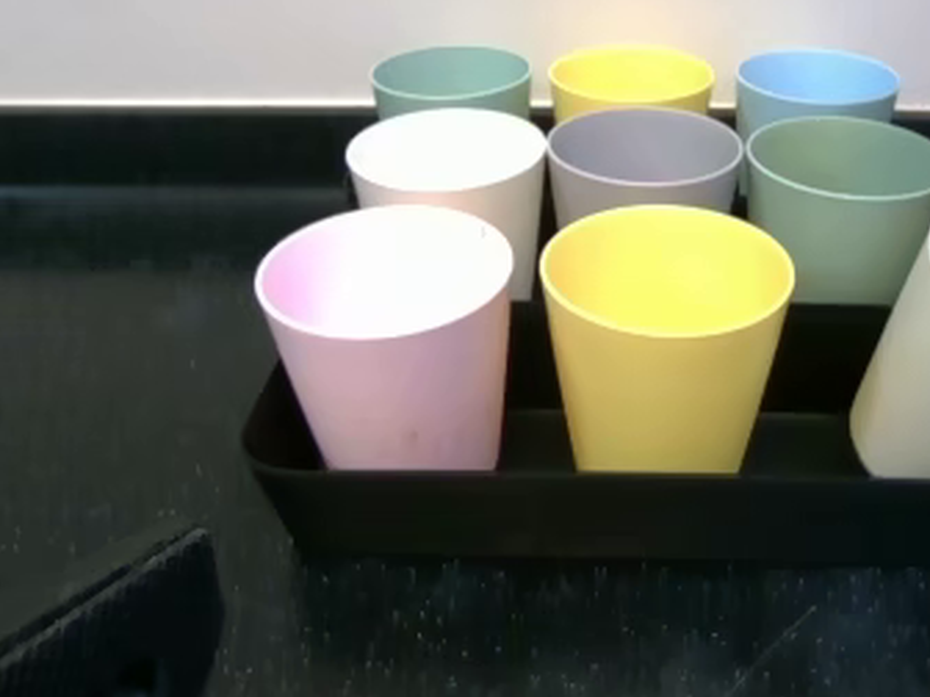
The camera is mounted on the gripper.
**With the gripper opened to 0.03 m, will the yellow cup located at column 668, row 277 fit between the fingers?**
nope

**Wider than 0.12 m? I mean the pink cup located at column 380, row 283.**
nope

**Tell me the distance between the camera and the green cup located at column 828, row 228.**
0.316 m

